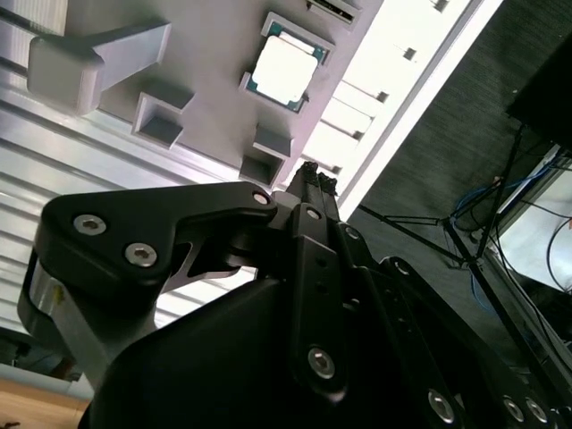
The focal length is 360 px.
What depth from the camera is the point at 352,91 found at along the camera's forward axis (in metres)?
0.309

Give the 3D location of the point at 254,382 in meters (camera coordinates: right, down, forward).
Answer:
(-0.005, 0.030, 0.062)

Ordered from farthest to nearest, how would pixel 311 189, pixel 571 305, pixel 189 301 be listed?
pixel 571 305
pixel 189 301
pixel 311 189

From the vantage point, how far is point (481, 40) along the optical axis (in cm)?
102.5

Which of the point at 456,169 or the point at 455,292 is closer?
the point at 456,169

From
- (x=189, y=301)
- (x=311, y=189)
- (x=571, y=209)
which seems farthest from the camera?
(x=571, y=209)

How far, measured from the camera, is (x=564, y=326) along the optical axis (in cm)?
162.7

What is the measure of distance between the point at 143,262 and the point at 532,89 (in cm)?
134.0

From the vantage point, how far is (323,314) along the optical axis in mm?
76

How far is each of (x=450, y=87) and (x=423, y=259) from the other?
0.711m

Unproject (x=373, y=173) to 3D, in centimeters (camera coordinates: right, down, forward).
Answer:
(8.8, -3.8, 35.1)

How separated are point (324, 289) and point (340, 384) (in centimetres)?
2.6

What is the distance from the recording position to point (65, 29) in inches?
11.13

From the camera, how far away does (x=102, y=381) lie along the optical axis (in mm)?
55

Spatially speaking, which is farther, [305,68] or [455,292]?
[455,292]

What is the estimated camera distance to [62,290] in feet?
0.237

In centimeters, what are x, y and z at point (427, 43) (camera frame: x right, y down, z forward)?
(11.7, -13.8, 28.6)

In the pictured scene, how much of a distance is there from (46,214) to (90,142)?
0.311 meters

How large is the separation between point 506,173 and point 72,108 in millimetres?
1259

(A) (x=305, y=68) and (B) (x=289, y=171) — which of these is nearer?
(A) (x=305, y=68)

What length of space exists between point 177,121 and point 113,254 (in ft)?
0.895

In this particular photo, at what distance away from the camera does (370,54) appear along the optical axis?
292mm

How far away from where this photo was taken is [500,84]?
1.093 meters
